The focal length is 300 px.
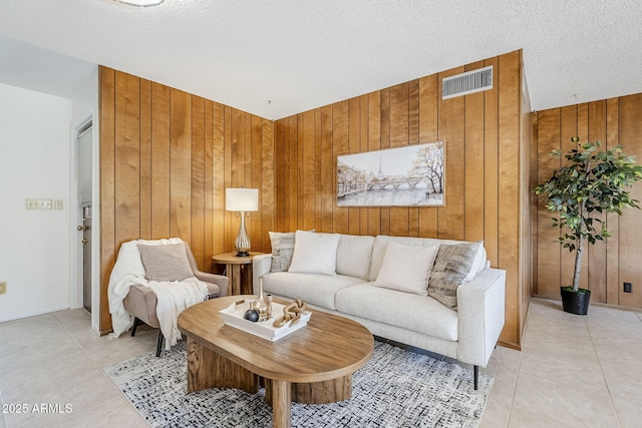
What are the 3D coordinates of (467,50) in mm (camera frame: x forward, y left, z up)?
(2480, -1198, 1333)

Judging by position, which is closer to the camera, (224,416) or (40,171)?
(224,416)

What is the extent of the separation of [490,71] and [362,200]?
1.67m

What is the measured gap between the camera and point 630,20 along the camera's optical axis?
82.0 inches

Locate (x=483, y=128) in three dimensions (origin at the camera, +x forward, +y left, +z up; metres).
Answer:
(2.64, -1.41, 0.74)

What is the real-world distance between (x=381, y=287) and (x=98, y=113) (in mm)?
2973

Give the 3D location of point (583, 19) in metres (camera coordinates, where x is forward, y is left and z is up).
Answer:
(2.07, -1.78, 1.32)

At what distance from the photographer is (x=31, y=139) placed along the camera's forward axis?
3.25 m

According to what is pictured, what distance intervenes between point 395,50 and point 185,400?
9.48 feet

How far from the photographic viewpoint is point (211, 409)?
1.69 meters

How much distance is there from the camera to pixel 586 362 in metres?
2.23

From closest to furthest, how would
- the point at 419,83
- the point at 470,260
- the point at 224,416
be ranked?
the point at 224,416, the point at 470,260, the point at 419,83

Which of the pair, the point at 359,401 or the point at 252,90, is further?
the point at 252,90

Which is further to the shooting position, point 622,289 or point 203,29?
point 622,289

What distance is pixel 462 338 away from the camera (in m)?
1.94

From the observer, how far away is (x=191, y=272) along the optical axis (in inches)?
114

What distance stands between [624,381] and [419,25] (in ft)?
9.02

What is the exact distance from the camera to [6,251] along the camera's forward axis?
3.10 meters

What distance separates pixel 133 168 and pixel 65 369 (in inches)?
68.6

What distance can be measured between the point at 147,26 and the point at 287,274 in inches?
91.8

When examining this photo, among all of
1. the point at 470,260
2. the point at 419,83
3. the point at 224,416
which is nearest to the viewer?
the point at 224,416

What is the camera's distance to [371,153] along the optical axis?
335 centimetres

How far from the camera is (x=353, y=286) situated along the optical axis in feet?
8.72
